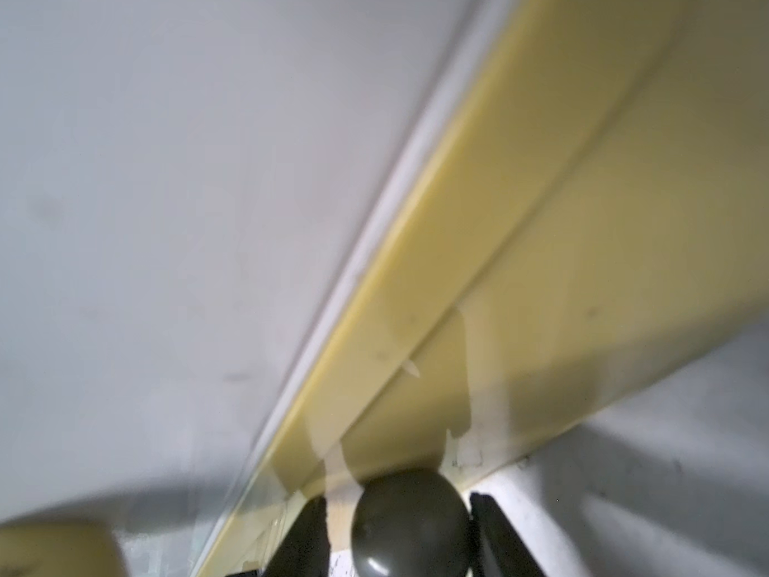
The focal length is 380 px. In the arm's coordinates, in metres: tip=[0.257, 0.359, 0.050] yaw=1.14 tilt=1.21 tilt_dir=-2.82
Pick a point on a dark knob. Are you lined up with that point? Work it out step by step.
Dark knob: pixel (407, 548)
Spot straight below the gripper: (390, 511)
Offset right in the image: about 0.017 m
Offset up in the image: about -0.003 m
Image right, in the arm's axes = (cos(yaw), sin(yaw)) = (cos(1.14), sin(1.14)) = (0.418, 0.909)
Image up, in the arm's axes = (-sin(yaw), cos(yaw)) = (-0.909, 0.418)
Move = offset right * image right + offset up * image up = 0.017 * (0.418, 0.909) + (-0.003) * (-0.909, 0.418) = (0.010, 0.014) m
Target = tip + move = (0.257, 0.359) + (0.010, 0.014) = (0.267, 0.373) m
Distance to move = sqrt(0.010^2 + 0.014^2) = 0.017 m
Lined up (within 0.02 m)? 0.017 < 0.02, so yes
